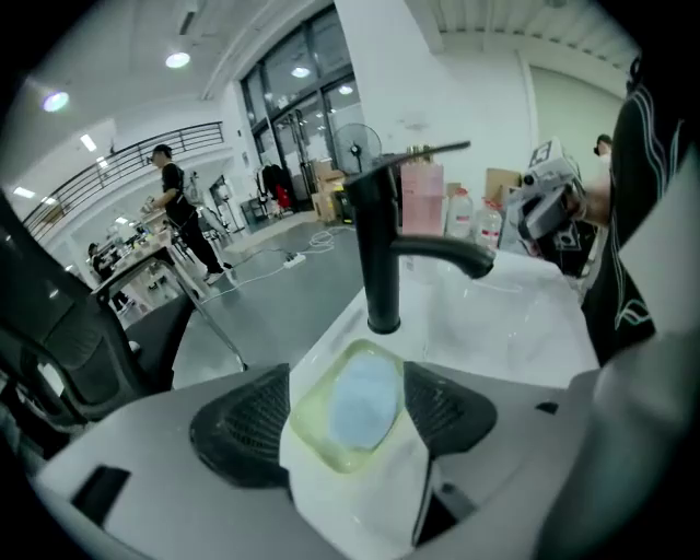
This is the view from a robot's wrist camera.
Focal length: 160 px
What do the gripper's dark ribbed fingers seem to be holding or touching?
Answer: They seem to be holding a pale green dish with a light blue bar on it.
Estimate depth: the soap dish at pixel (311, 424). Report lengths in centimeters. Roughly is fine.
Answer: 13 cm.
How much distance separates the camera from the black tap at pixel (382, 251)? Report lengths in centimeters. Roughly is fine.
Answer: 15 cm.
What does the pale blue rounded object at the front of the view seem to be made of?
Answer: Soap
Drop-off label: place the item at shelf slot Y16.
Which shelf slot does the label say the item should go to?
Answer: The item should go to shelf slot Y16.
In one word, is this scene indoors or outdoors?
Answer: Indoors
